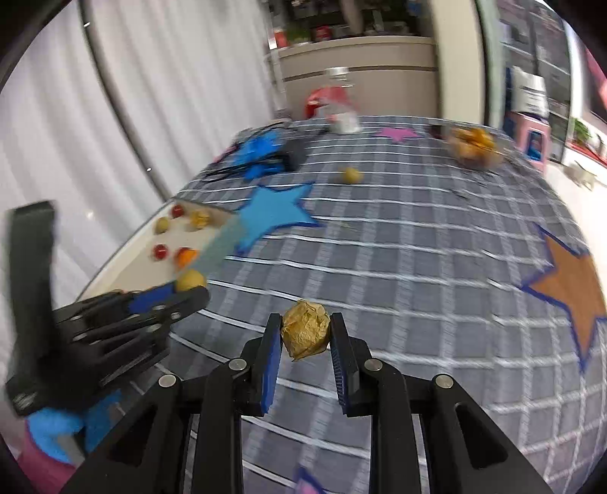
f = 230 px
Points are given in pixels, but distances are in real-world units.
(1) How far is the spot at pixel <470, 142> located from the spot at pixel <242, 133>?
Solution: around 65.0 centimeters
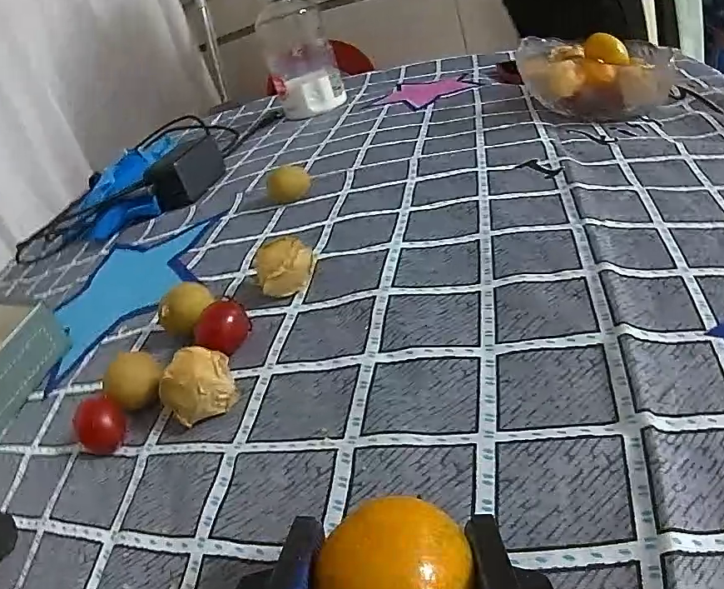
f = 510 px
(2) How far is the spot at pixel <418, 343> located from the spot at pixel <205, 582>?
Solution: around 11.0 centimeters
